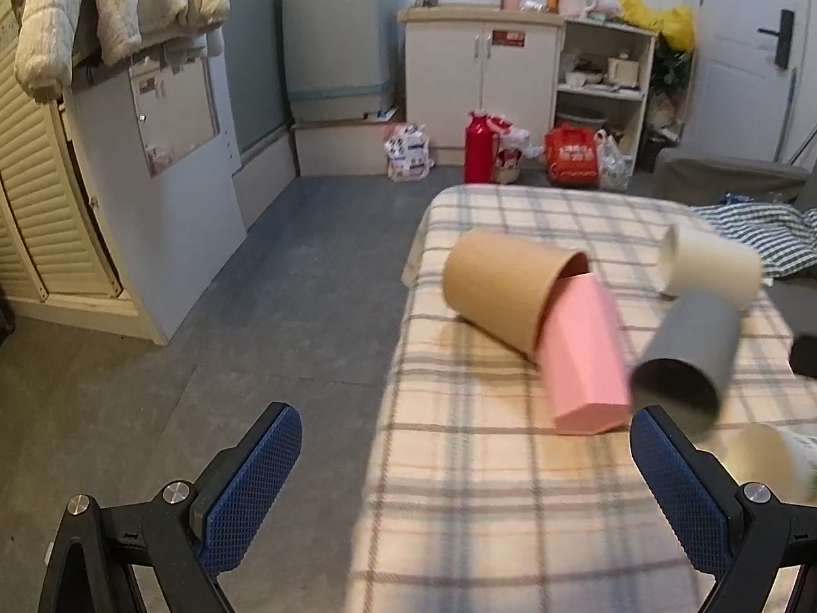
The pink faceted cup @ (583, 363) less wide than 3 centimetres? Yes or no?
No.

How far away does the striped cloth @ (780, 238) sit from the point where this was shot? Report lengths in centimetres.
77.4

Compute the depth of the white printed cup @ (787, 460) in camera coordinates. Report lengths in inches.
6.0

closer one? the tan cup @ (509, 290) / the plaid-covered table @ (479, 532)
plaid-covered table

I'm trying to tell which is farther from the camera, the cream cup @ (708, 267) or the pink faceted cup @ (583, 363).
cream cup

